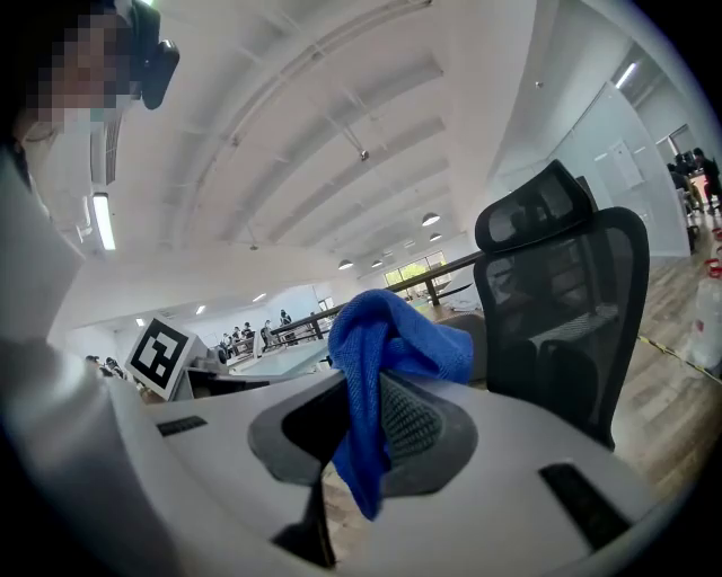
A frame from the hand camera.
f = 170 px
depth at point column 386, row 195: 433 centimeters
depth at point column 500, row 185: 273 centimeters
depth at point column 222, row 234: 334 centimeters
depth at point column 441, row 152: 317 centimeters
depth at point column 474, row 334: 63 centimeters
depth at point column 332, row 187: 354 centimeters
